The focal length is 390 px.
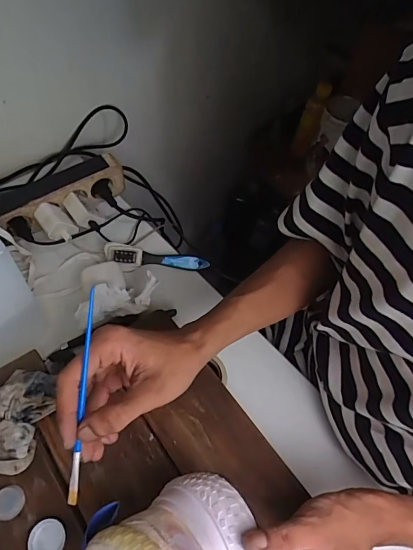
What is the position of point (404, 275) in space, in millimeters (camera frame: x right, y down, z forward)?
(145, 0, 288)

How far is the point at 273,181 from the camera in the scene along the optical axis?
0.99 meters

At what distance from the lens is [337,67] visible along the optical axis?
3.293 feet

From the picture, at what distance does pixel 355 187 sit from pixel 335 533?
0.942 feet

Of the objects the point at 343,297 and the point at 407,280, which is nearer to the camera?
the point at 407,280

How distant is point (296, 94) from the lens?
1012 mm

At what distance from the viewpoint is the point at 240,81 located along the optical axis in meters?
0.92

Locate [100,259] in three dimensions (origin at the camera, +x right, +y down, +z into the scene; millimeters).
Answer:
(-151, -22, 560)

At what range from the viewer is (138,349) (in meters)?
0.31

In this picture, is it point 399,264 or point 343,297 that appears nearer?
point 399,264

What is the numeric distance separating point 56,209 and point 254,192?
721 millimetres

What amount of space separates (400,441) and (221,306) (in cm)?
20.3

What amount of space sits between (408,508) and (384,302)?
18.1 cm

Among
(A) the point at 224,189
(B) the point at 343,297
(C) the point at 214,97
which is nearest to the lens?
(B) the point at 343,297

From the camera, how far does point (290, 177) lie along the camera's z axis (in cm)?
98.6

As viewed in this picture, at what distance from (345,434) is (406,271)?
0.22 meters

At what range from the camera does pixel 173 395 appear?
322 mm

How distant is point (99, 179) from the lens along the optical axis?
0.60m

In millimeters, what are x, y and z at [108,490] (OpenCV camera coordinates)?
(-93, 205, 372)

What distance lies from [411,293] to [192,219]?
0.93m

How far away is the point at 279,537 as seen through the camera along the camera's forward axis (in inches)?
10.85

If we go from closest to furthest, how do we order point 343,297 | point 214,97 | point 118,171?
point 343,297
point 118,171
point 214,97

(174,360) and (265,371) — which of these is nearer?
(174,360)
